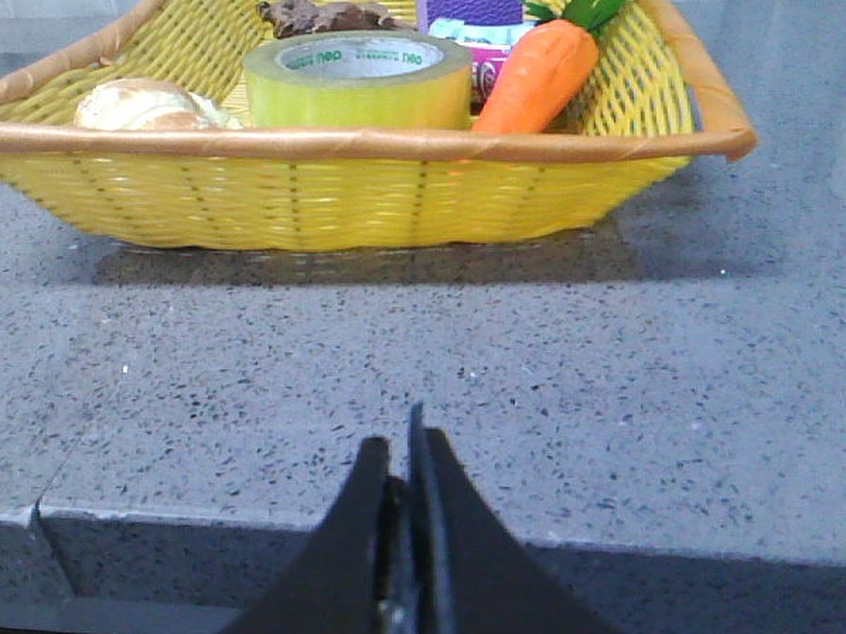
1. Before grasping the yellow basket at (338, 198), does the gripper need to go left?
yes
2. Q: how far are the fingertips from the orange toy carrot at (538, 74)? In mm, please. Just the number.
253
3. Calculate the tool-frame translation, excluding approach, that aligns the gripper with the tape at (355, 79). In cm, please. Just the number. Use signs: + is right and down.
[-2.0, -5.3]
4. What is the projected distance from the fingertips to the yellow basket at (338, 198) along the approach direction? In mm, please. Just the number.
154
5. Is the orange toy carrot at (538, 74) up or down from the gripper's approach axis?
up
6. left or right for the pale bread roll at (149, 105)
left
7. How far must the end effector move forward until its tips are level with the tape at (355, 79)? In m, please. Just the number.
0.215
